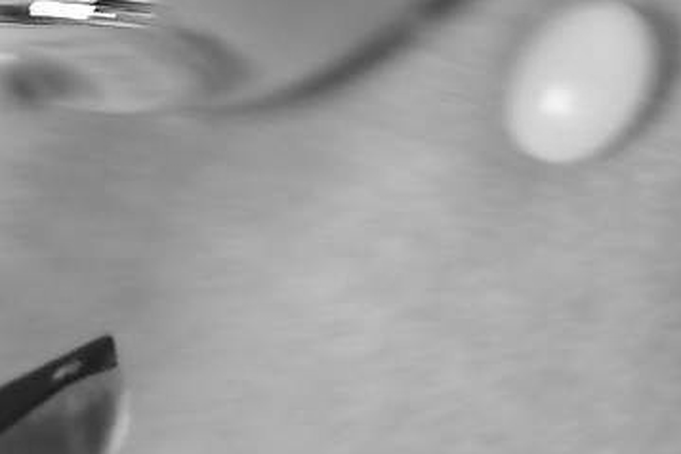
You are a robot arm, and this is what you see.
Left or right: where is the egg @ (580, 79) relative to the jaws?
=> Right
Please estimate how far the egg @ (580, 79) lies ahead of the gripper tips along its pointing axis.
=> Around 6.3 in
